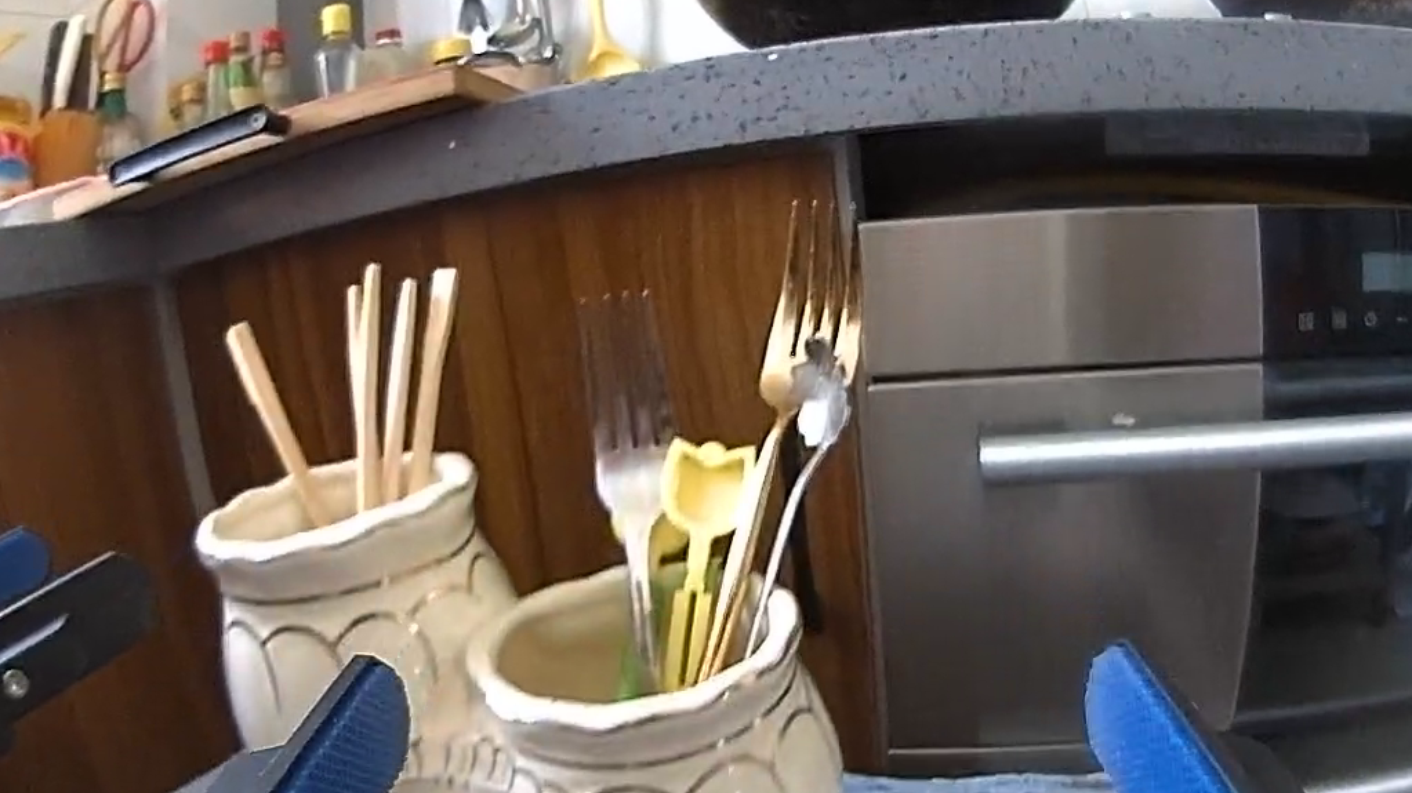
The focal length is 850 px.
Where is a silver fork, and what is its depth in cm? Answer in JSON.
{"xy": [624, 373], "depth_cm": 23.1}
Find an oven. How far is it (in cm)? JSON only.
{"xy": [1314, 515], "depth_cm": 36.7}
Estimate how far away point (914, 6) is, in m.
0.54
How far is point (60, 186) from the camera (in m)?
0.43
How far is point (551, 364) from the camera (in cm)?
44.0
